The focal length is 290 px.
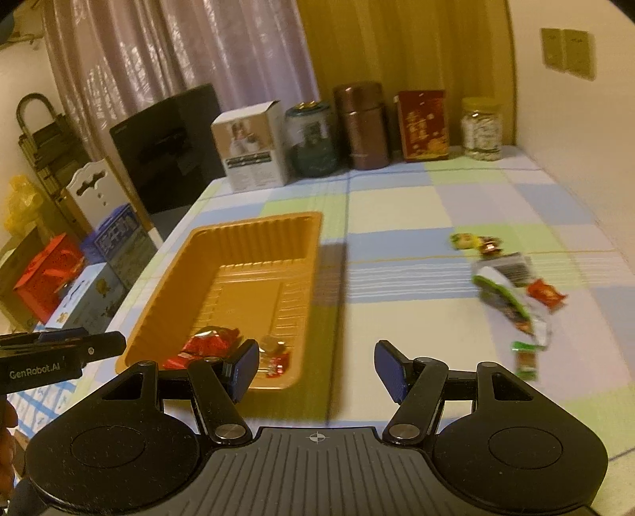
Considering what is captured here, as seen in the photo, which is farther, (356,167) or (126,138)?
(126,138)

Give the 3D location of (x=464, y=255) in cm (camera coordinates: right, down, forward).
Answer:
(20.4, -2.8, 37.3)

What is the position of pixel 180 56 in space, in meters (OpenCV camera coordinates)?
(-0.741, -1.190, 1.165)

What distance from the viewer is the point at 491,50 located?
1.509 feet

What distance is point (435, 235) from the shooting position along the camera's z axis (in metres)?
0.418

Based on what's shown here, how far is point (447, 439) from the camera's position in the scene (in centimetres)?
5.2

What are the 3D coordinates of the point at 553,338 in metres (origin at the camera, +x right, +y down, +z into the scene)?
(0.261, 0.069, 0.244)

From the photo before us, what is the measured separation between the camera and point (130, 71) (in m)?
1.181

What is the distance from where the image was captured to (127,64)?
1.148m

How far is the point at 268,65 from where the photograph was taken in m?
1.232

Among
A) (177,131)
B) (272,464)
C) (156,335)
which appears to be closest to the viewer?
(272,464)

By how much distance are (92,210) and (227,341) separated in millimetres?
1303

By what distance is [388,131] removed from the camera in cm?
60.2

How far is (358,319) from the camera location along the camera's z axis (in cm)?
33.7

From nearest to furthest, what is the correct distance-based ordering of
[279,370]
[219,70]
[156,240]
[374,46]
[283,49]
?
1. [279,370]
2. [374,46]
3. [156,240]
4. [283,49]
5. [219,70]

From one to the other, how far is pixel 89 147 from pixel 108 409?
96.01 inches

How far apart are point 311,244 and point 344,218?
0.165 meters

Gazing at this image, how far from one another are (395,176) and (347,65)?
0.292m

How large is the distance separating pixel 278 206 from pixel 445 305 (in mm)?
390

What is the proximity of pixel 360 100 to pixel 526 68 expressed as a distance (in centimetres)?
42.7

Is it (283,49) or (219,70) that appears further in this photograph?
(219,70)

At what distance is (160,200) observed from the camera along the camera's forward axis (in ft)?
3.080
